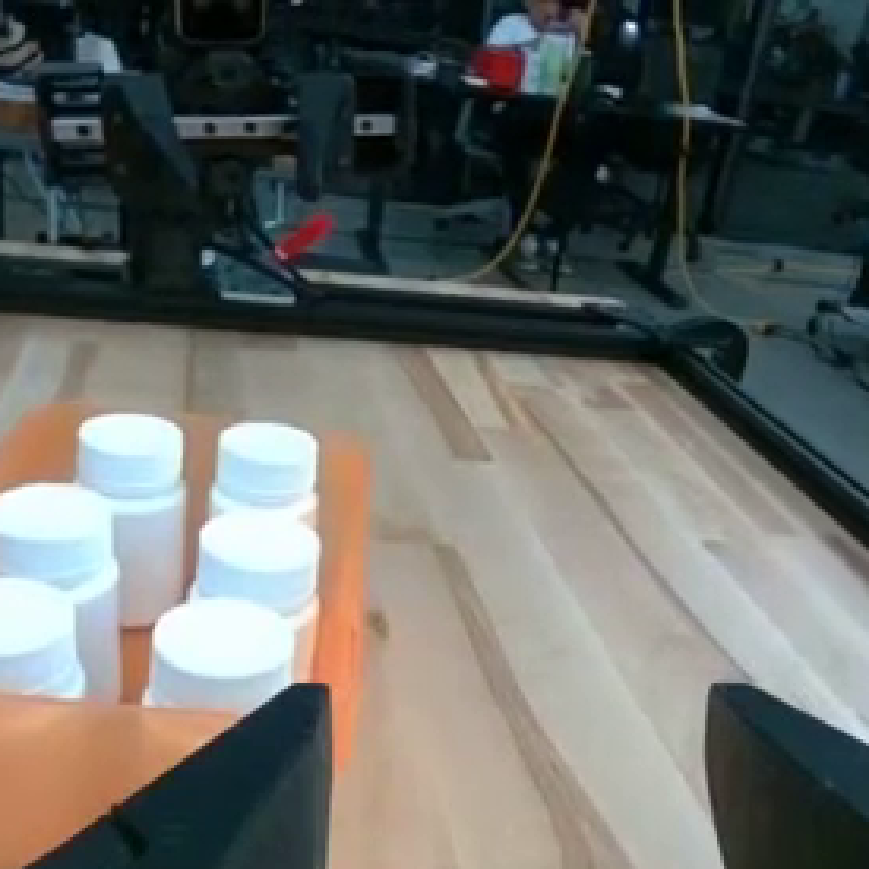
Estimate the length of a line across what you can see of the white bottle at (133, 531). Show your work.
Actual span: about 7.4 cm
Edges: (127, 414), (139, 625)
Span in the image = sqrt((139 - 127)^2 + (625 - 414)^2) = 211 px
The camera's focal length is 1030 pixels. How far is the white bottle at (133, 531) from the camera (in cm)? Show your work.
Distance from the camera = focal length * actual span / span in the image = 1030 * 7.4 / 211 = 36.1 cm
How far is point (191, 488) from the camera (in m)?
0.392
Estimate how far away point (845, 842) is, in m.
0.079
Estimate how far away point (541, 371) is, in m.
0.725
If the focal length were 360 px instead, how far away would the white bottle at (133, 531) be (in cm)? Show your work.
Distance from the camera = focal length * actual span / span in the image = 360 * 7.4 / 211 = 12.6 cm
